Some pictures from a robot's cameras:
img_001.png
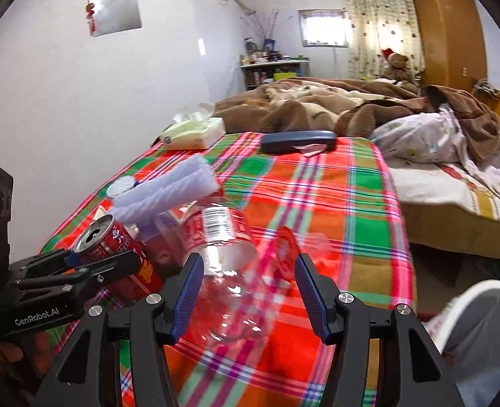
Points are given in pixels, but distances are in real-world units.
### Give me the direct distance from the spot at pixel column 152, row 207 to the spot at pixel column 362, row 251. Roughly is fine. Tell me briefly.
195 millimetres

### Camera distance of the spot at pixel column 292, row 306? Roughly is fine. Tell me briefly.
About 152 millimetres from the camera.

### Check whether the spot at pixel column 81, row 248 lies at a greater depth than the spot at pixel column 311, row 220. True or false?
False.

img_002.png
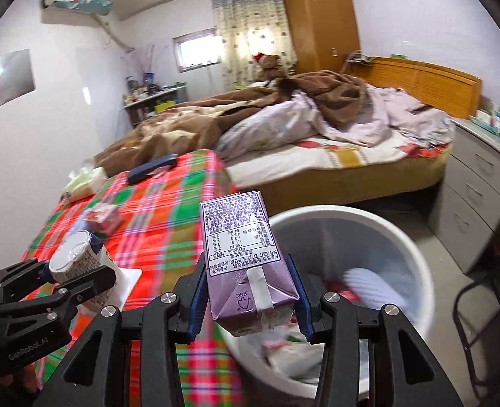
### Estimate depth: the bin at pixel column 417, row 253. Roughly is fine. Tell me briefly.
It's 181 millimetres away.

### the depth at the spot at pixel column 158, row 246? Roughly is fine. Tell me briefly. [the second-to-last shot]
Looks like 173 millimetres.

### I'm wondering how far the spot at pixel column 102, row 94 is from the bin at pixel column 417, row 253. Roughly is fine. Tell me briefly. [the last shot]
My estimate is 2510 millimetres.

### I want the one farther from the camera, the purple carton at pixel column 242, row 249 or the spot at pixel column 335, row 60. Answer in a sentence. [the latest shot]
The farther one is the spot at pixel column 335, row 60.

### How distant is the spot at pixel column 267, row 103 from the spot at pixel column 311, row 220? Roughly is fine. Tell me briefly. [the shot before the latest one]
approx 669 millimetres

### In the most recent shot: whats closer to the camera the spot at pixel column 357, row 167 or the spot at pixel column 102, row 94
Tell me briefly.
The spot at pixel column 357, row 167 is nearer.

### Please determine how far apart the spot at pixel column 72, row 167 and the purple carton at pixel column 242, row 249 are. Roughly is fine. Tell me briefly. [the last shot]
Close to 1795 millimetres.

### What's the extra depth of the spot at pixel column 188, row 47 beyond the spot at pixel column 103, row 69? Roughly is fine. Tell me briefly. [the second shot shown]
It's 571 millimetres deeper.

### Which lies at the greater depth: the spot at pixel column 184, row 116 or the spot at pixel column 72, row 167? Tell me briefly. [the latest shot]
The spot at pixel column 72, row 167 is more distant.

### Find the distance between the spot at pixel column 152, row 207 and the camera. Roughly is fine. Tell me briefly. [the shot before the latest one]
Somewhere near 152 millimetres.

